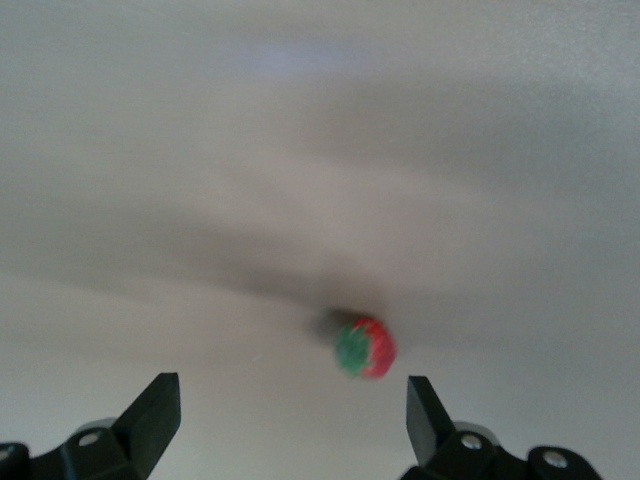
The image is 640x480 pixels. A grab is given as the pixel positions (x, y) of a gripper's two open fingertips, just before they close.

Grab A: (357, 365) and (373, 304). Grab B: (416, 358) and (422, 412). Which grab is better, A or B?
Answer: A

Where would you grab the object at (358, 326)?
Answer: [[348, 378], [388, 289]]

